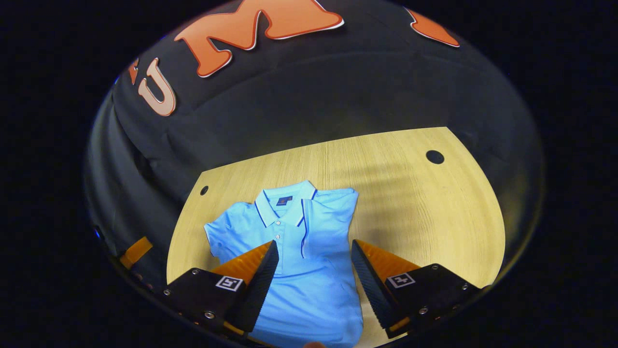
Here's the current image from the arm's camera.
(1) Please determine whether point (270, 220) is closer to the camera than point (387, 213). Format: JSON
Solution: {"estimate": false}
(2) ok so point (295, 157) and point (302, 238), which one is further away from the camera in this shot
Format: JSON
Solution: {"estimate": "point (295, 157)"}
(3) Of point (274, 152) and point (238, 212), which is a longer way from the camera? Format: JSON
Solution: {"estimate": "point (274, 152)"}
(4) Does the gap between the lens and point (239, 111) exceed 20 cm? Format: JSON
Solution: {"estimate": true}
